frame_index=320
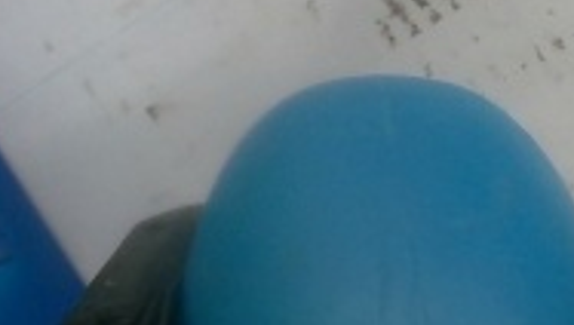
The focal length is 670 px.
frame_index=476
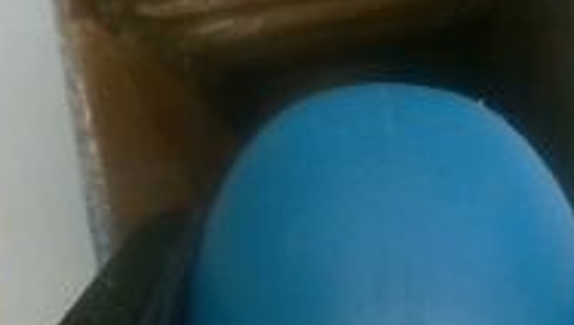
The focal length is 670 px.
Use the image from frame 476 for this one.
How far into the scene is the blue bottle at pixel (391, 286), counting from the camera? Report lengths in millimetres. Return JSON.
{"answer_mm": 72}
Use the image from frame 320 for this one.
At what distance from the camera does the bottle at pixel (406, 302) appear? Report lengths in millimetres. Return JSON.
{"answer_mm": 71}
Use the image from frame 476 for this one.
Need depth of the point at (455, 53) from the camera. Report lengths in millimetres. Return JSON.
{"answer_mm": 271}
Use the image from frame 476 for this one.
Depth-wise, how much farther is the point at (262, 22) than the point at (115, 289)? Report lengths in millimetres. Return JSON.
{"answer_mm": 119}
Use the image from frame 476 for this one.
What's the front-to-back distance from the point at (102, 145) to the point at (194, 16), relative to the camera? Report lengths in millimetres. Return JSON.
{"answer_mm": 41}
